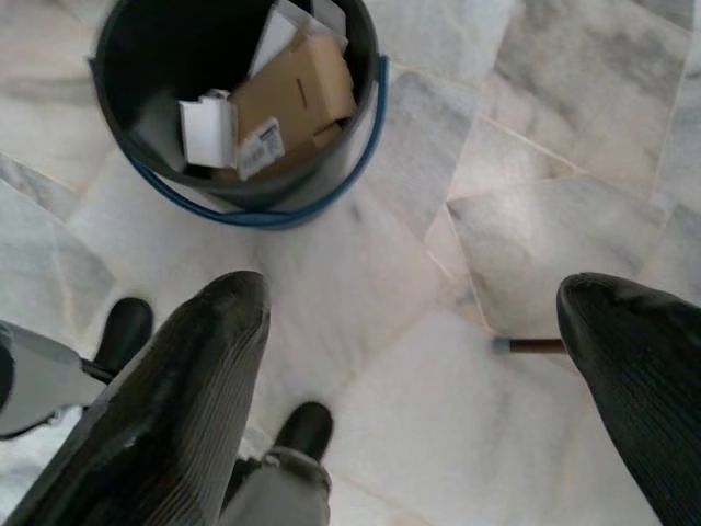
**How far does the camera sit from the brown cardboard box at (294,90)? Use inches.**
20.8in

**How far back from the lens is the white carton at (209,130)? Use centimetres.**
61.8cm

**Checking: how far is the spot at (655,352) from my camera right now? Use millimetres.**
68mm

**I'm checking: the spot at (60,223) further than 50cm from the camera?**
yes

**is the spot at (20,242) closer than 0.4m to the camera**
no

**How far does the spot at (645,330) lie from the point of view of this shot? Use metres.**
0.070m

